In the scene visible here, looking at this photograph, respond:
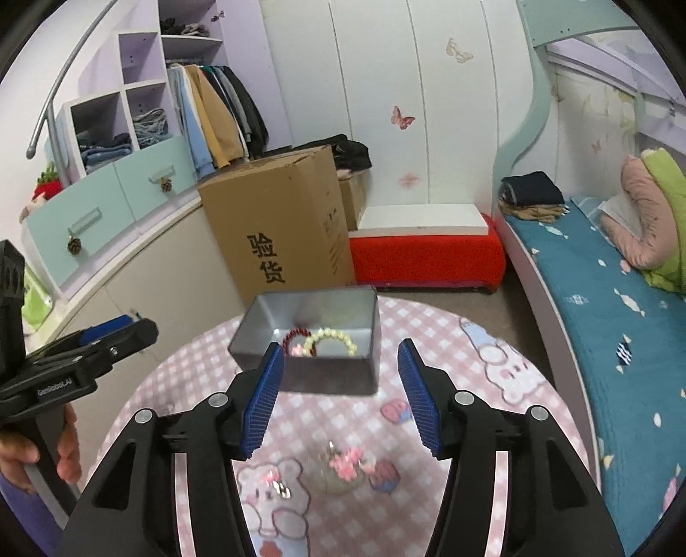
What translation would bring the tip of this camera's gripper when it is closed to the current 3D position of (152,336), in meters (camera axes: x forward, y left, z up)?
(0.017, 0.127, 0.001)

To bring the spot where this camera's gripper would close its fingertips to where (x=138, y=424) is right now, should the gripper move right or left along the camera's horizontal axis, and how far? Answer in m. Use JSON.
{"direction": "left", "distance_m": 0.062}

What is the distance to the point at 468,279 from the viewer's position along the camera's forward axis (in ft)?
4.088

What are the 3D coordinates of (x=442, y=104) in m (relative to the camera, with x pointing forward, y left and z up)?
(1.047, -0.533, 0.922)

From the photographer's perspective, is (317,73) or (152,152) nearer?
(152,152)

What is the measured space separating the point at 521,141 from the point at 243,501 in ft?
5.430

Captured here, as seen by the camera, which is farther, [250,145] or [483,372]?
[250,145]

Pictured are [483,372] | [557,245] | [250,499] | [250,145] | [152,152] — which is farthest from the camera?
[250,145]

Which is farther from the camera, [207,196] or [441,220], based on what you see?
[441,220]

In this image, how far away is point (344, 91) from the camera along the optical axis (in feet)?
3.679

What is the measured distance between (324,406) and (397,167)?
1.372 meters

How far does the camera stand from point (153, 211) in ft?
2.601

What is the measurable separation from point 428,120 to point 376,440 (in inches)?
55.75

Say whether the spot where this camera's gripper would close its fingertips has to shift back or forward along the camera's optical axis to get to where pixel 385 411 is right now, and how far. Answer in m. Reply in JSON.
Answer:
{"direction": "forward", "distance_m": 0.106}

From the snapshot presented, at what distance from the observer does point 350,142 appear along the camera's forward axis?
1.117 metres

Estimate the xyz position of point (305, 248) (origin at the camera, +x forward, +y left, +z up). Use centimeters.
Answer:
(91.5, 11.4, 12.8)

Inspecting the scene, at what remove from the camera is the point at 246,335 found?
28.1 centimetres

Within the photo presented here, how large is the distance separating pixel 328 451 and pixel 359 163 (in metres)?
1.227

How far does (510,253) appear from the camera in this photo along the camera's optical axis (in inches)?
42.20

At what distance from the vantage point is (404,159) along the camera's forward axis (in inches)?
50.98

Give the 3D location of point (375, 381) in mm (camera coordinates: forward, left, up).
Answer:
(245, -36, -94)

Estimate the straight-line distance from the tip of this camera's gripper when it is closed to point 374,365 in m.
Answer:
0.111

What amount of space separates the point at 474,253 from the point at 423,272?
278 millimetres

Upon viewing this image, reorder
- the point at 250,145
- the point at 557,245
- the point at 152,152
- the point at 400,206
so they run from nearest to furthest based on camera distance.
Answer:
the point at 152,152, the point at 557,245, the point at 250,145, the point at 400,206

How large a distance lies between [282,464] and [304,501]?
4.5cm

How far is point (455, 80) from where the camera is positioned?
0.938m

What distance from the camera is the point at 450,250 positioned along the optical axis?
1169 mm
